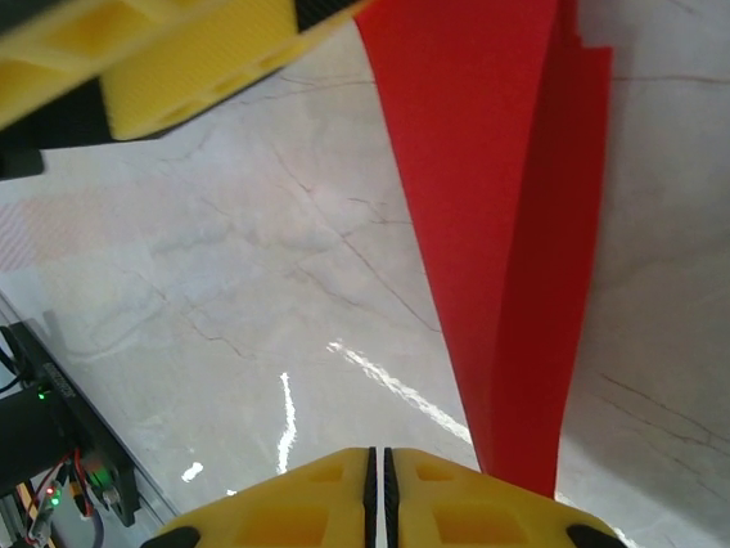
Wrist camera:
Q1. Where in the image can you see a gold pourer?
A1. I can't tell, because I don't see any gold pourer.

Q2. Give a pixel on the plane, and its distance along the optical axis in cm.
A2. (500, 229), 8.9cm

